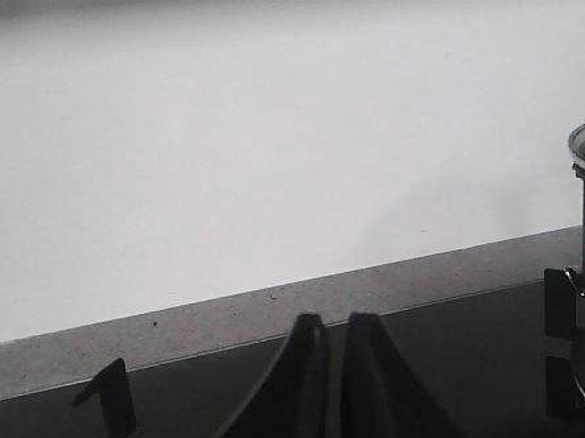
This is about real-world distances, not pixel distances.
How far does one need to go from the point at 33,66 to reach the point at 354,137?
0.262m

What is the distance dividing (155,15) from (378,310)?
0.962 ft

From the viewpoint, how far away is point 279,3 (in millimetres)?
520

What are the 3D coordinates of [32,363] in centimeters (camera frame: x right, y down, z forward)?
(-19.8, 11.0, 52.6)

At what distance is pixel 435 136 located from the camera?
1.923 ft

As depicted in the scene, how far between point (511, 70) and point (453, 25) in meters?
0.072

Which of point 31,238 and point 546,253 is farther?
point 546,253

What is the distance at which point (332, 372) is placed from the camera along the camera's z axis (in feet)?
1.514

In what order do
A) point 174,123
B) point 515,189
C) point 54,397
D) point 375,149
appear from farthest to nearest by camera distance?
point 515,189, point 375,149, point 174,123, point 54,397

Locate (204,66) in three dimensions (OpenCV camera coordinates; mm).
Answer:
(-71, -123, 525)

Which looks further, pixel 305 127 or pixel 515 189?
pixel 515 189

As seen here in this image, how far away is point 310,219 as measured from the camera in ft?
1.933

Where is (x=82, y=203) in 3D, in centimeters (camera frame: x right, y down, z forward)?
(-16.9, -1.3, 54.2)

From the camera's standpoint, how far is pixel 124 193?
546 mm

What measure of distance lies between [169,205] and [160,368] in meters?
0.137

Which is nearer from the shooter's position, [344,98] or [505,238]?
[344,98]

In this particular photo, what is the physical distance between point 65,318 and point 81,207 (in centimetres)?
9.9

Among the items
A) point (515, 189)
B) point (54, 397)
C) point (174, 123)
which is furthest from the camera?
point (515, 189)

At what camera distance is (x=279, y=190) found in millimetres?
573

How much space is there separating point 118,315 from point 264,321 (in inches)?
5.23

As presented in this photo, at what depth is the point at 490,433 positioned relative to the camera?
0.380 m

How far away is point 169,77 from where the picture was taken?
1.713ft

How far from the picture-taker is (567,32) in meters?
0.575
